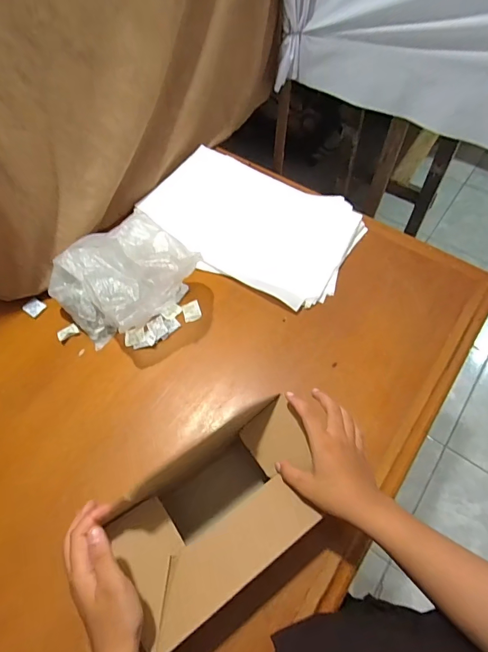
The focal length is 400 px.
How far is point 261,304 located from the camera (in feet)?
2.193

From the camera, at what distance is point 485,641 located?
326 millimetres

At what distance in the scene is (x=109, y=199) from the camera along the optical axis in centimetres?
69.5

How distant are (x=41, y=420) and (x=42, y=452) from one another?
50 millimetres

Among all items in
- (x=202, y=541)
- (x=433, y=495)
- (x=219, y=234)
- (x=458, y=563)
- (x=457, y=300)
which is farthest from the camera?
(x=433, y=495)

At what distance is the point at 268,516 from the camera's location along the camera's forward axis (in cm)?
47.1

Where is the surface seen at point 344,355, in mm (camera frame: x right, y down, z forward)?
(161, 48, 637)

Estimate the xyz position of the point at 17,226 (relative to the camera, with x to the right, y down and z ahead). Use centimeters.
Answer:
(-32.7, -14.4, 57.6)

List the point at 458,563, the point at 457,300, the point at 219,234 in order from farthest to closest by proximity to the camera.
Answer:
the point at 219,234
the point at 457,300
the point at 458,563

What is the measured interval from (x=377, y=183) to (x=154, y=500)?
139.7 centimetres

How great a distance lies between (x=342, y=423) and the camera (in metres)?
0.460

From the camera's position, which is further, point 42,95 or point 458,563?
point 42,95

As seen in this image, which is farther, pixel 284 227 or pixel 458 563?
pixel 284 227

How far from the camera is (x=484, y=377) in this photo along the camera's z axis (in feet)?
4.420

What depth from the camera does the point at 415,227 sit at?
61.11 inches

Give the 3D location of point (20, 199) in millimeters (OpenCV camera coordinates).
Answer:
(-319, -181, 569)

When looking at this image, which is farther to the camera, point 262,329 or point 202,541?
point 262,329

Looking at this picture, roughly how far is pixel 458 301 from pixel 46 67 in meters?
0.704

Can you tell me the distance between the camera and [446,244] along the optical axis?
175.4 centimetres

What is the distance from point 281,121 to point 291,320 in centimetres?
71.6

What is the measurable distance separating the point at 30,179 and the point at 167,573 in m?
0.549

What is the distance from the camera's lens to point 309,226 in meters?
0.752

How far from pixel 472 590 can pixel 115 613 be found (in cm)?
30.6
